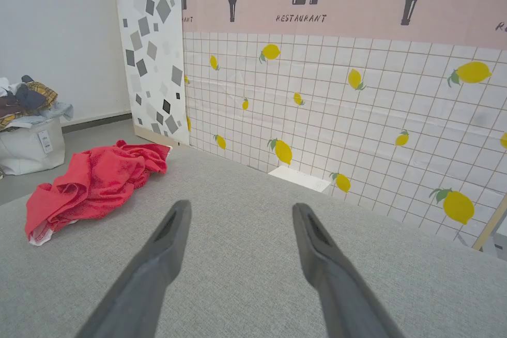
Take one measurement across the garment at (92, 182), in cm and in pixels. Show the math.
Real size ≈ 23.2 cm
Edge pixels: (24, 229), (150, 143)
Apparent size = √((150 - 24)² + (229 - 143)²) = 153 px
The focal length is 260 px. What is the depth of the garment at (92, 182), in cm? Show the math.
Depth = focal length × real size / apparent size = 260 × 23.2 / 153 = 39.4 cm
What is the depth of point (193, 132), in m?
1.323
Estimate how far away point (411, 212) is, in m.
0.804
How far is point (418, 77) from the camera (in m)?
0.673
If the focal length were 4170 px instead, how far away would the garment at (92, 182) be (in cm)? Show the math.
Depth = focal length × real size / apparent size = 4170 × 23.2 / 153 = 632.3 cm
